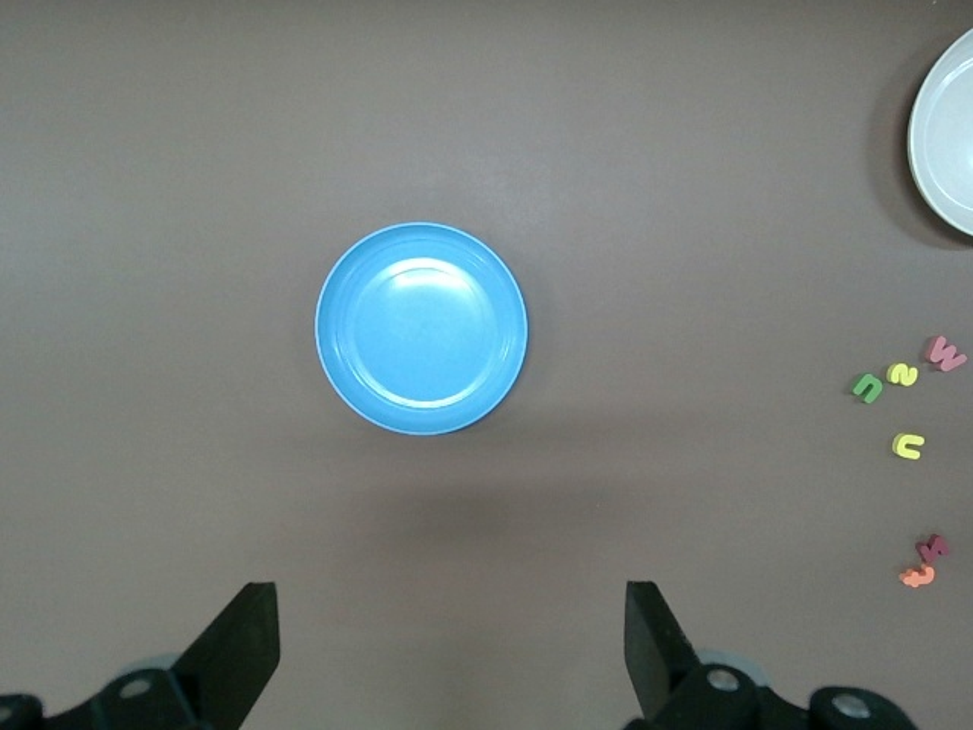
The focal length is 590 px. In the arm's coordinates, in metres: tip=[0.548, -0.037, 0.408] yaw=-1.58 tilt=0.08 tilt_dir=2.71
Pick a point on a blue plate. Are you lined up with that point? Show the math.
Blue plate: at (420, 326)
Spot straight below the gripper: (494, 370)
Gap right in the picture ≈ -0.069 m
Gap up in the picture ≈ 0.043 m
Picture right, in the arm's axes = (cos(yaw), sin(yaw)) = (cos(-1.58), sin(-1.58)) = (-0.009, -1.000)
Picture up, in the arm's axes = (-sin(yaw), cos(yaw)) = (1.000, -0.009)
Move = gap right × picture right + gap up × picture up = -0.069 × (-0.009, -1.000) + 0.043 × (1.000, -0.009) = (0.044, 0.069) m
Goal = tip + move = (0.548, -0.037) + (0.044, 0.069) = (0.592, 0.032) m
Length of the move = √(0.044² + 0.069²) = 0.082 m
Lined up (within 0.02 m)? 0.082 ≥ 0.02, so no
